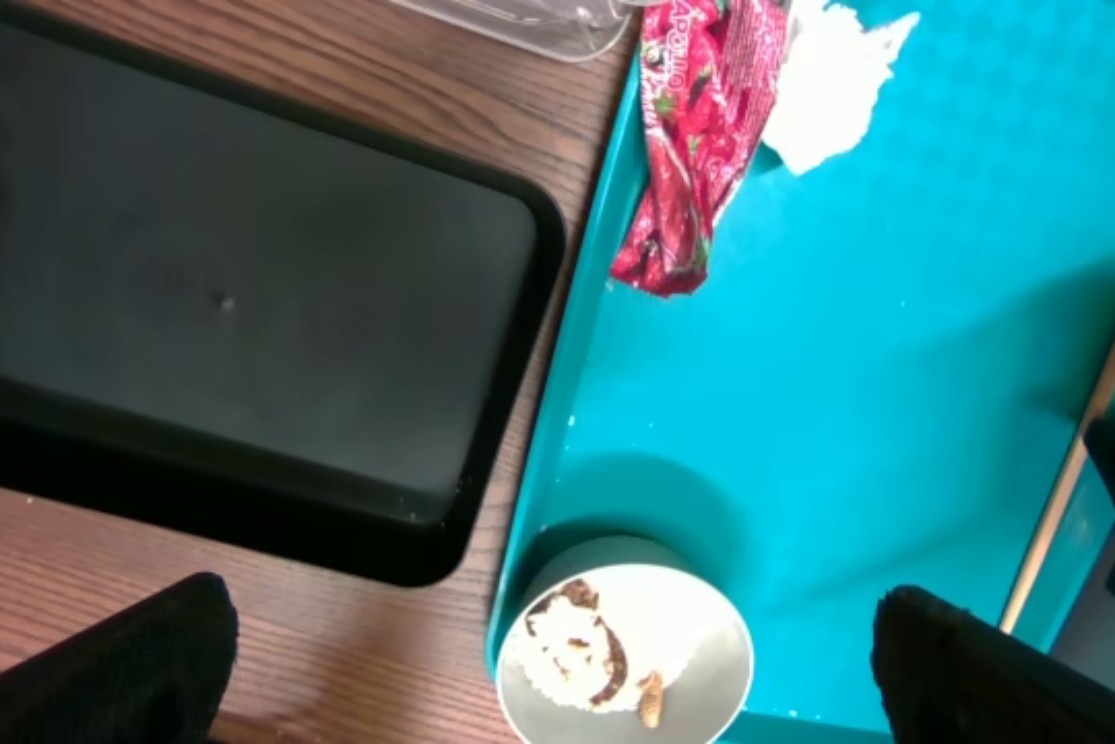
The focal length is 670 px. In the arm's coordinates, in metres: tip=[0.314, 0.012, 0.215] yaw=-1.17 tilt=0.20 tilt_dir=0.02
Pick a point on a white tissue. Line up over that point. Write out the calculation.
White tissue: pixel (841, 58)
Spot straight below the gripper: (519, 321)
Gap right in the picture ≈ 0.121 m
Gap up in the picture ≈ 0.108 m
Picture right, in the arm's axes = (cos(yaw), sin(yaw)) = (cos(-1.17), sin(-1.17)) = (0.390, -0.921)
Picture up, in the arm's axes = (-sin(yaw), cos(yaw)) = (0.921, 0.390)
Move = gap right * picture right + gap up * picture up = 0.121 * (0.390, -0.921) + 0.108 * (0.921, 0.390) = (0.147, -0.069) m
New position = tip + move = (0.314, 0.012) + (0.147, -0.069) = (0.461, -0.057) m
Distance to move = sqrt(0.147^2 + (-0.069)^2) = 0.162 m
Lined up before the move (within 0.02 m)? 0.162 >= 0.02, so no
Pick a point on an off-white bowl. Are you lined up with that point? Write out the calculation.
Off-white bowl: pixel (626, 565)
Spot straight below the gripper: (519, 321)
Gap right in the picture ≈ 0.048 m
Gap up in the picture ≈ -0.107 m
Picture right, in the arm's axes = (cos(yaw), sin(yaw)) = (cos(-1.17), sin(-1.17)) = (0.390, -0.921)
Picture up, in the arm's axes = (-sin(yaw), cos(yaw)) = (0.921, 0.390)
Move = gap right * picture right + gap up * picture up = 0.048 * (0.390, -0.921) + (-0.107) * (0.921, 0.390) = (-0.080, -0.086) m
New position = tip + move = (0.314, 0.012) + (-0.080, -0.086) = (0.234, -0.074) m
Distance to move = sqrt((-0.080)^2 + (-0.086)^2) = 0.117 m
Lined up (within 0.02 m)? 0.117 >= 0.02, so no
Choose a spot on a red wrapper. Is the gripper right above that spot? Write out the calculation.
Red wrapper: pixel (713, 40)
Spot straight below the gripper: (519, 321)
Gap right in the picture ≈ 0.073 m
Gap up in the picture ≈ 0.114 m
Picture right, in the arm's axes = (cos(yaw), sin(yaw)) = (cos(-1.17), sin(-1.17)) = (0.390, -0.921)
Picture up, in the arm's axes = (-sin(yaw), cos(yaw)) = (0.921, 0.390)
Move = gap right * picture right + gap up * picture up = 0.073 * (0.390, -0.921) + 0.114 * (0.921, 0.390) = (0.133, -0.023) m
New position = tip + move = (0.314, 0.012) + (0.133, -0.023) = (0.447, -0.011) m
Distance to move = sqrt(0.133^2 + (-0.023)^2) = 0.135 m
Lined up (within 0.02 m)? 0.135 >= 0.02, so no
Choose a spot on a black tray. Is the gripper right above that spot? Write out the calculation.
Black tray: pixel (221, 286)
Spot straight below the gripper: (519, 321)
Gap right in the picture ≈ -0.131 m
Gap up in the picture ≈ 0.015 m
Picture right, in the arm's axes = (cos(yaw), sin(yaw)) = (cos(-1.17), sin(-1.17)) = (0.390, -0.921)
Picture up, in the arm's axes = (-sin(yaw), cos(yaw)) = (0.921, 0.390)
Move = gap right * picture right + gap up * picture up = -0.131 * (0.390, -0.921) + 0.015 * (0.921, 0.390) = (-0.037, 0.127) m
New position = tip + move = (0.314, 0.012) + (-0.037, 0.127) = (0.277, 0.139) m
Distance to move = sqrt((-0.037)^2 + 0.127^2) = 0.132 m
Lined up (within 0.02 m)? 0.132 >= 0.02, so no
